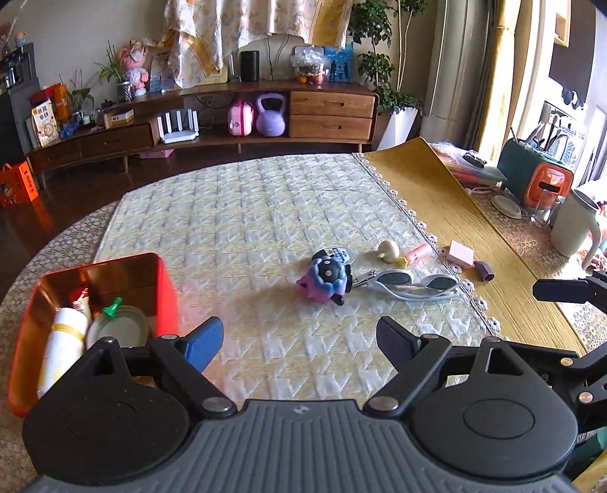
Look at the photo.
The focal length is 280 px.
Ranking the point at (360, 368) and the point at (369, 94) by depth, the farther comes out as the point at (369, 94).
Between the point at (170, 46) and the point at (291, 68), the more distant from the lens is the point at (291, 68).
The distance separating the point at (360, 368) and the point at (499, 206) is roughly 51 centimetres.
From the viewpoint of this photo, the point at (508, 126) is 123 centimetres away.
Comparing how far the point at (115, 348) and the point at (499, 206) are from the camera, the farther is the point at (499, 206).
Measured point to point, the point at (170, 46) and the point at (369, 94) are 126 centimetres apart.
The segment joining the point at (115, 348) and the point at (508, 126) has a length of 191 centimetres.
